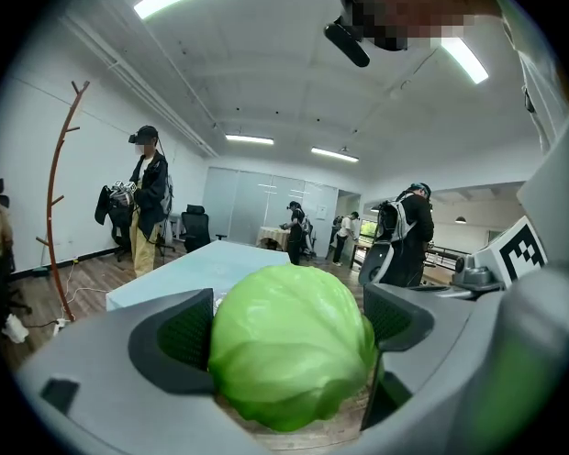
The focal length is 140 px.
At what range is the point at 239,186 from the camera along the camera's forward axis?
3.664 m

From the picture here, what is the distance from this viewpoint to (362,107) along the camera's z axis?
73.98 inches

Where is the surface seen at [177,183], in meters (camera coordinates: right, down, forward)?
(-2.517, -1.012, 2.707)

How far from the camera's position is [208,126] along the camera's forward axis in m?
2.746

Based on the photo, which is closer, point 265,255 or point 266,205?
point 265,255

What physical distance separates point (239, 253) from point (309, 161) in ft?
11.422

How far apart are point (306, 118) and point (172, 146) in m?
3.007

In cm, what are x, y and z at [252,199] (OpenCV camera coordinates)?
(-87.3, -77.1, 371.6)

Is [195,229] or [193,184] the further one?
[193,184]

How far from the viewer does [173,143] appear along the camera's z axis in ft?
7.467

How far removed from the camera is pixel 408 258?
583 mm

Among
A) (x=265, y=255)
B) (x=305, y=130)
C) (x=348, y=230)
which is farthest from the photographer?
(x=348, y=230)

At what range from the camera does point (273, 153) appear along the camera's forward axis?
368.4cm

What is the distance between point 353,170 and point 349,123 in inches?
66.50

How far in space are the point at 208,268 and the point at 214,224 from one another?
3158 millimetres

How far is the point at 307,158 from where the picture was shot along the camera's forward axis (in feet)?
12.273

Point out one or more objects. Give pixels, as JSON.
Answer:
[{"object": "reddish coat stand", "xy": [50, 194]}]

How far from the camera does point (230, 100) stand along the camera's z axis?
207.4 centimetres
